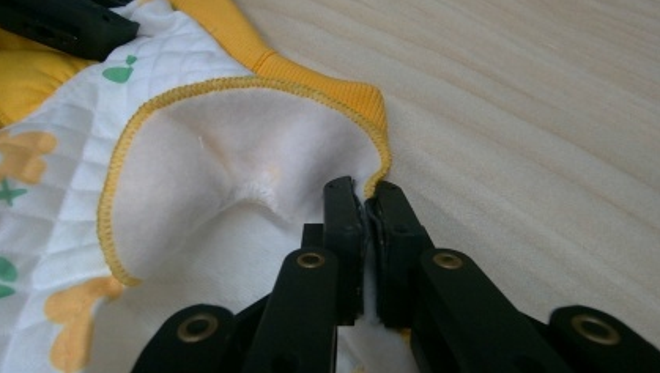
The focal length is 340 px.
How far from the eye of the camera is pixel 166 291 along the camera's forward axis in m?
0.097

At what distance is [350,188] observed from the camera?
92mm

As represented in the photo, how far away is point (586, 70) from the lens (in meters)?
0.124

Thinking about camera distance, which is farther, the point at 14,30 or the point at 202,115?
the point at 14,30

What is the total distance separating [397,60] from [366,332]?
0.102 meters

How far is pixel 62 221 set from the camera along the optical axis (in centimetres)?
8.9

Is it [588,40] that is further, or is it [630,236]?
[588,40]

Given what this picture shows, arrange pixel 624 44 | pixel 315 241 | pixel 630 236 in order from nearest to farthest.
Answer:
pixel 315 241
pixel 630 236
pixel 624 44

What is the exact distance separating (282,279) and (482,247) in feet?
0.244

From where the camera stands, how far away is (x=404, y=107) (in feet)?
0.424

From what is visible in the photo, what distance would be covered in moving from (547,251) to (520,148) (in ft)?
0.116

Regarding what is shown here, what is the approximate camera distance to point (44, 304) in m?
0.079

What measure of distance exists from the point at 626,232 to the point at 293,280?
0.353 feet

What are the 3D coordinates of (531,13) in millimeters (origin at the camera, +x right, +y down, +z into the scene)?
(80, -69, 135)

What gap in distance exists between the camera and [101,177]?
96 millimetres

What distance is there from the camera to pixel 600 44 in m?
0.127

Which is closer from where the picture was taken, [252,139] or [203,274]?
[252,139]

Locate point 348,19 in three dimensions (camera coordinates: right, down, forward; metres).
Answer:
(0.008, -0.071, 0.145)

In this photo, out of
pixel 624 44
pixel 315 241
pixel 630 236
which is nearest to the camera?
pixel 315 241

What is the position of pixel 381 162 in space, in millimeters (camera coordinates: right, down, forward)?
(14, -7, 95)

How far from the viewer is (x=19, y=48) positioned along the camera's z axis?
12.6cm

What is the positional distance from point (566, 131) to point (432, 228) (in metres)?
0.059

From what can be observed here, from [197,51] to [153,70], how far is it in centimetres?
1.4
